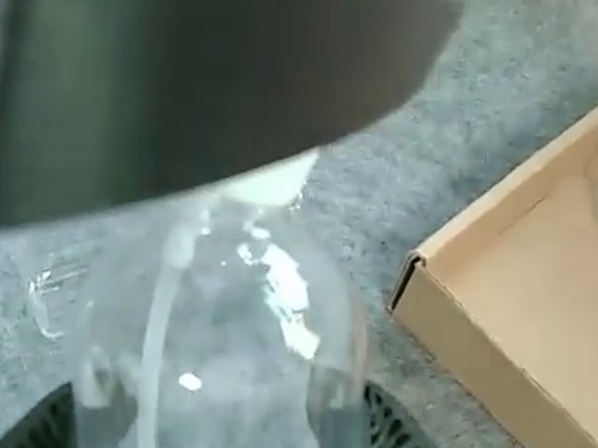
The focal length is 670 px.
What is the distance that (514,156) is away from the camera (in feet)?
1.054

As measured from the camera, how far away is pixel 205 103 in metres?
0.104

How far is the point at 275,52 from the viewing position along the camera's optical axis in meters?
0.106

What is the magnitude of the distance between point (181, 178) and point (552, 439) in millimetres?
168

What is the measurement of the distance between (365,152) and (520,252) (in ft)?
0.264

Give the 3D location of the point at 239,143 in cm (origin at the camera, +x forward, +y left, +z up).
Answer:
(11.4, 1.0, 1.4)

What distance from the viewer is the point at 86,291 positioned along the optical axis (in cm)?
25.1

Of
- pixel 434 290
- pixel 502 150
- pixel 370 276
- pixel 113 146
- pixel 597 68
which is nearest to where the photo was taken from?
pixel 113 146

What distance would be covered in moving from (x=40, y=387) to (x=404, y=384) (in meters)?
0.131

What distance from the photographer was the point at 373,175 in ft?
1.000

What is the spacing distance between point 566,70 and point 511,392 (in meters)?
0.204

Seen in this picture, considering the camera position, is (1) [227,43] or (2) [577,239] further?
(2) [577,239]

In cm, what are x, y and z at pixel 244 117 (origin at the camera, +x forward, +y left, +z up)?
(11.1, 0.9, 1.8)

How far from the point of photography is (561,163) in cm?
28.4

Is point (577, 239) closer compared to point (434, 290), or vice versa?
point (434, 290)

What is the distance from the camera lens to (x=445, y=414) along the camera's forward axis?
0.794 ft

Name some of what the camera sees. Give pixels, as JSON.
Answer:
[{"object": "clear bottle", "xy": [223, 340]}]

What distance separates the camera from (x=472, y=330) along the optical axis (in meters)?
0.223
